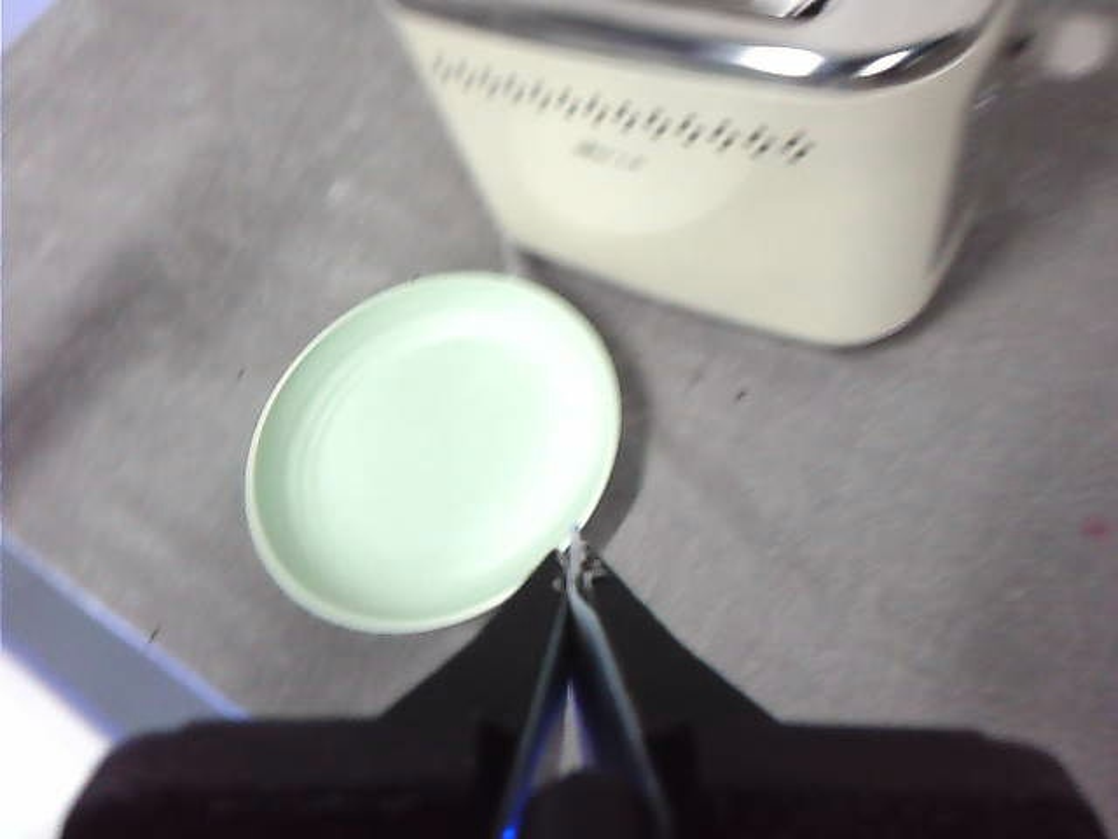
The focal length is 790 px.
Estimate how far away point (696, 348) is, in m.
0.416
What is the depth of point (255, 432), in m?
0.460
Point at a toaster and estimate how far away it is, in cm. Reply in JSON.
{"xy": [762, 165], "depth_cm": 29.2}
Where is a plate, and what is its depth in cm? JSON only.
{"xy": [432, 450], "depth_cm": 41.6}
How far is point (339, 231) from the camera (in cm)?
51.9
